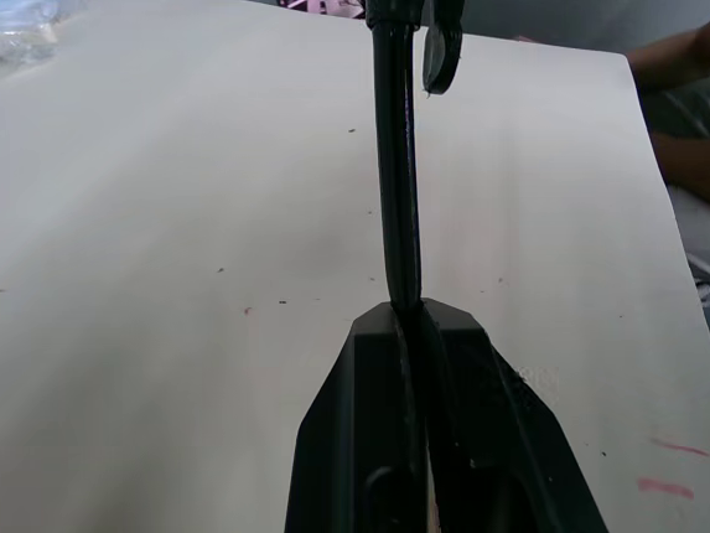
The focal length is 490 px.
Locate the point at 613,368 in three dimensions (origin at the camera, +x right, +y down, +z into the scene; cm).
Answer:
(11.9, 4.7, 22.2)

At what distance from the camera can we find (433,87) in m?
0.08

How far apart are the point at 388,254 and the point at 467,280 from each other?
0.577 ft

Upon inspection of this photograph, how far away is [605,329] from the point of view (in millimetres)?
238

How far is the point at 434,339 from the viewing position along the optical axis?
76mm

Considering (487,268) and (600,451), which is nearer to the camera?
(600,451)

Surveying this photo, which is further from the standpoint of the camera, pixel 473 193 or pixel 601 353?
pixel 473 193

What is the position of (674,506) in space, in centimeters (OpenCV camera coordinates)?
(11.9, 8.9, 17.8)

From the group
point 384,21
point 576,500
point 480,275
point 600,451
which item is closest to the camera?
point 576,500

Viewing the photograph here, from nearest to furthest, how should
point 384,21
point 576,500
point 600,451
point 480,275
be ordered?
point 576,500 < point 384,21 < point 600,451 < point 480,275

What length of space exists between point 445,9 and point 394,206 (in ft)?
0.11

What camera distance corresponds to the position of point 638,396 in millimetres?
212

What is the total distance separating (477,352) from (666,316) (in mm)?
223

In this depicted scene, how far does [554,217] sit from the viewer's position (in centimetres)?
30.0

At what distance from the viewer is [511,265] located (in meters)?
0.27

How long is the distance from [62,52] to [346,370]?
0.53m

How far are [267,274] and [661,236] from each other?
0.23m

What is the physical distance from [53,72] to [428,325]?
1.594ft

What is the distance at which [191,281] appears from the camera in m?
0.25

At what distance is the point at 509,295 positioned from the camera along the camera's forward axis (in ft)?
0.82

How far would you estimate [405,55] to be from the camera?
0.08 meters

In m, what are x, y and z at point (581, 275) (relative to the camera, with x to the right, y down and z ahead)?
(0.124, 0.005, 0.264)

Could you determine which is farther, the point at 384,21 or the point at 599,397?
the point at 599,397
